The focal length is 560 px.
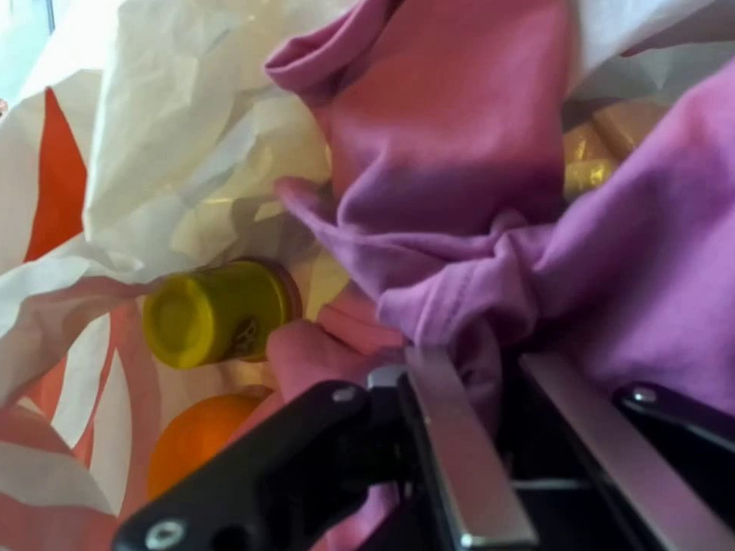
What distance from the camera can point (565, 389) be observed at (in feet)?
0.370

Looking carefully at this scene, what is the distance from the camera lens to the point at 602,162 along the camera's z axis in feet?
0.531

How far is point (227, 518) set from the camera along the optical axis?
0.082m

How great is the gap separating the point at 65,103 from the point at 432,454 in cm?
19.0

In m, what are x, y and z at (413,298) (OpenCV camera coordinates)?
(0.011, 0.005, 0.133)

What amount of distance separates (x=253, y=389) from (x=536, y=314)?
0.584ft

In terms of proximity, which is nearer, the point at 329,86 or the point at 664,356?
the point at 664,356

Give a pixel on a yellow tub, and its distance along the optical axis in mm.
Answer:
(220, 314), 219 mm

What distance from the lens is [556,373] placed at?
0.389 ft

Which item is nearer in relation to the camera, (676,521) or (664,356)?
(676,521)

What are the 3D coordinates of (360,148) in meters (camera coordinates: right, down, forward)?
(-0.002, -0.034, 0.152)

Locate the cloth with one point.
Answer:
(726, 252)

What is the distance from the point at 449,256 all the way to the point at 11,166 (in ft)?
0.528

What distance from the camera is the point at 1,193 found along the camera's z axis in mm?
195

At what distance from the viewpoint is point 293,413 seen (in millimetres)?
109

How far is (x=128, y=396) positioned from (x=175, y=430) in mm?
31

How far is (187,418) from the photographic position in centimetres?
26.4

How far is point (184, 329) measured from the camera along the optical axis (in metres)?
0.222

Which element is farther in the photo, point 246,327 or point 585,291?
point 246,327
